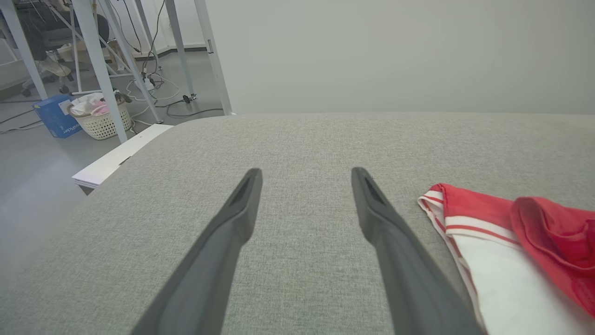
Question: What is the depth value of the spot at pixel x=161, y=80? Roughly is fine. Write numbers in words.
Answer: One thousand nine hundred thirty-eight millimetres

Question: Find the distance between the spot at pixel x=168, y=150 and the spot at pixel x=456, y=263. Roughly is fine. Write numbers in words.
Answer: Three hundred ninety-eight millimetres

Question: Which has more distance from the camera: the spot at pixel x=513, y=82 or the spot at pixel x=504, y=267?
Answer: The spot at pixel x=513, y=82

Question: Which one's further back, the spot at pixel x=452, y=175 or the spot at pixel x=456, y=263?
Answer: The spot at pixel x=452, y=175

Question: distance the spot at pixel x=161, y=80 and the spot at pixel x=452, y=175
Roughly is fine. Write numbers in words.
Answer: Two thousand two hundred seventy-two millimetres

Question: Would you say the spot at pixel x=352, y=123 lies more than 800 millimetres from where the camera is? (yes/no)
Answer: No

